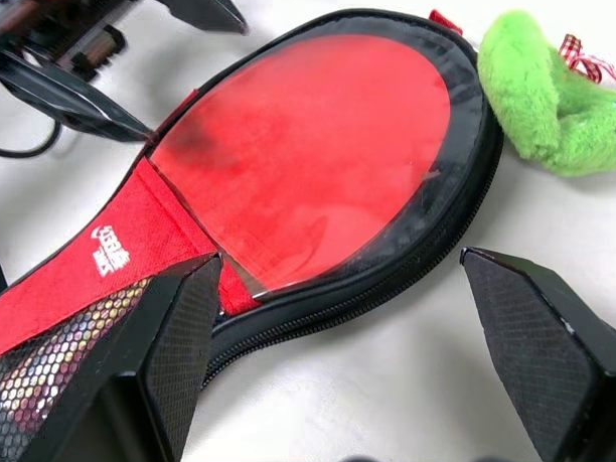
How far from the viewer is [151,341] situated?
63 millimetres

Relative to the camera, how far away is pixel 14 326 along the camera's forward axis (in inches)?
7.05

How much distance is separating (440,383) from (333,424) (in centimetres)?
3.9

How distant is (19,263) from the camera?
243 mm

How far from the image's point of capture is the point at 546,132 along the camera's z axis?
13.6cm

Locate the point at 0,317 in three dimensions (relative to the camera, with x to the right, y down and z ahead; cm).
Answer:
(-14.8, 4.2, 18.5)

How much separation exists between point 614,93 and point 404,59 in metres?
0.081

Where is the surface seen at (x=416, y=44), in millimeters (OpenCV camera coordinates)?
(49, -85, 180)

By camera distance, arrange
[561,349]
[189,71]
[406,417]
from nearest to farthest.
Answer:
[561,349] → [406,417] → [189,71]

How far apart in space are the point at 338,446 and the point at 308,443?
0.011 meters

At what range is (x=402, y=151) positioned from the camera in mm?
157

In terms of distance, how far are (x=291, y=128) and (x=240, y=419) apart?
125 mm

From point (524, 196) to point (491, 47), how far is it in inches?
2.20

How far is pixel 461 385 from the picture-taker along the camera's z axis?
0.131m

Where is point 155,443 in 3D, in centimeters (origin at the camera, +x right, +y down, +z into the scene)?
(-2.5, 3.5, 6.4)

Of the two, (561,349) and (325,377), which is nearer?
(561,349)

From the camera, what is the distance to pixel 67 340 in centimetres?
16.4

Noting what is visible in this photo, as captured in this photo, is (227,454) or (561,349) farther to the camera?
(227,454)

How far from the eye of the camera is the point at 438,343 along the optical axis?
5.44 inches

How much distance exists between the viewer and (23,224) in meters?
0.258

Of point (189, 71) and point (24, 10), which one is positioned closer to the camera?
point (24, 10)

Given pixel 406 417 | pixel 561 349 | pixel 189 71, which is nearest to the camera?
pixel 561 349

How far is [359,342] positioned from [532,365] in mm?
78
